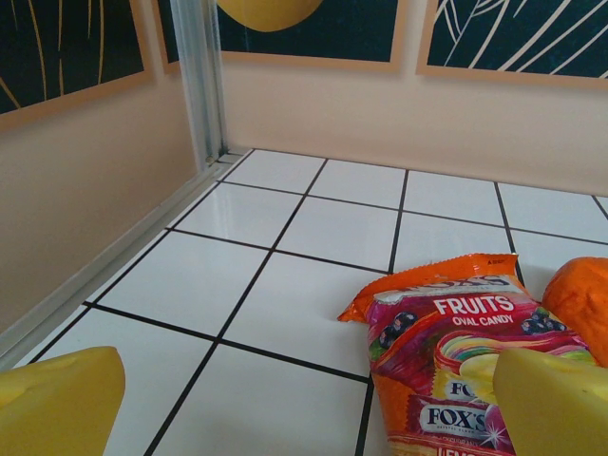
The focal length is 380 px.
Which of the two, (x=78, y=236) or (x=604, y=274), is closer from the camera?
(x=604, y=274)

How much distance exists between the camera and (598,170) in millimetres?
419

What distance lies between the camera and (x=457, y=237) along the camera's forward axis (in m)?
0.341

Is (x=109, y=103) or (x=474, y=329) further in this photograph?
(x=109, y=103)

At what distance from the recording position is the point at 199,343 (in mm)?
242

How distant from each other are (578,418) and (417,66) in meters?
0.429

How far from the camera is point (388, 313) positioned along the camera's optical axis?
21.1 cm

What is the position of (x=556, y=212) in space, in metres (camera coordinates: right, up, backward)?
(0.259, 0.018, -0.379)

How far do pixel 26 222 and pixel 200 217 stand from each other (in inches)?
5.53

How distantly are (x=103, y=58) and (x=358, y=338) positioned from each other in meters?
0.346

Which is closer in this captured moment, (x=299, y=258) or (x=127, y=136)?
(x=299, y=258)

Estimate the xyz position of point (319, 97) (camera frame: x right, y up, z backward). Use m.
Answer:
(0.022, 0.168, -0.474)

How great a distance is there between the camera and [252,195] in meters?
0.403

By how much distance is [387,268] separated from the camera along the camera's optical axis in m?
0.305

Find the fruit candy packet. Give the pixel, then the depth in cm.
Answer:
(456, 370), 17.3 cm

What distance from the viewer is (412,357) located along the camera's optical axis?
0.604 feet

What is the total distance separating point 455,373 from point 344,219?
0.210 metres

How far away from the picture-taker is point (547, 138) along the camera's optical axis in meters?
0.420
